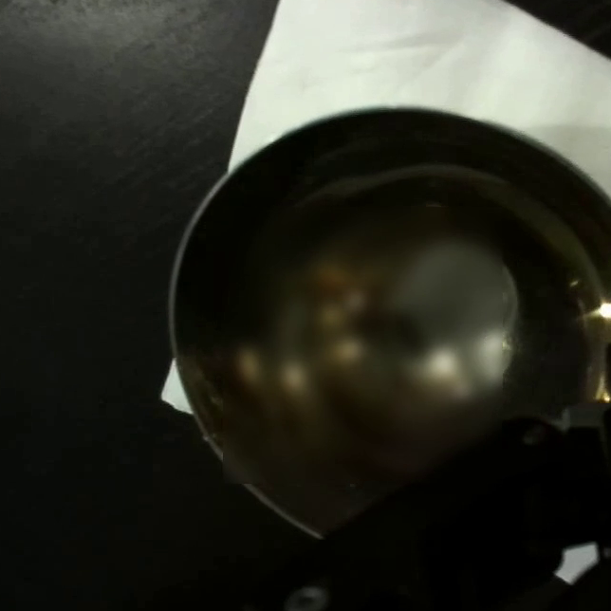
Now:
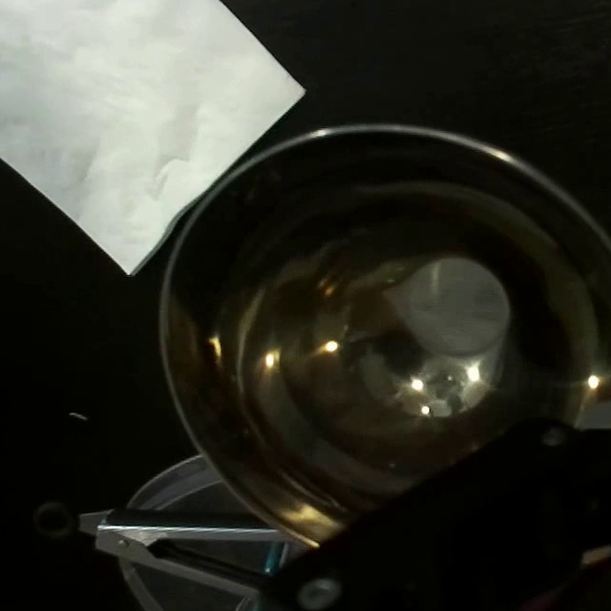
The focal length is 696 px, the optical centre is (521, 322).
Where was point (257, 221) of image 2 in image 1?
moved
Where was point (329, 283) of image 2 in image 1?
moved
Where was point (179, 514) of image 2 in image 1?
out of view
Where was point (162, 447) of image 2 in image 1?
out of view
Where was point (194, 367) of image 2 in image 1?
moved
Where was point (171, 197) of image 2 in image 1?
out of view
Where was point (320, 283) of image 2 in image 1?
moved
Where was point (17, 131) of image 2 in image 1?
hidden
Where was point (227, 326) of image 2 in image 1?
moved
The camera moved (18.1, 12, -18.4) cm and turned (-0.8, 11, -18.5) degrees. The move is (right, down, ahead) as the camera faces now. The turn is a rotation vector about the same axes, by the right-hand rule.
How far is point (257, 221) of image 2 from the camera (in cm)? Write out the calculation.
Match in image 1: it moved, so can't triangulate
Depth ≈ 17.8 cm
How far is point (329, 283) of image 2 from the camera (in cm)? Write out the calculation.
Match in image 1: it moved, so can't triangulate
Depth ≈ 20.0 cm
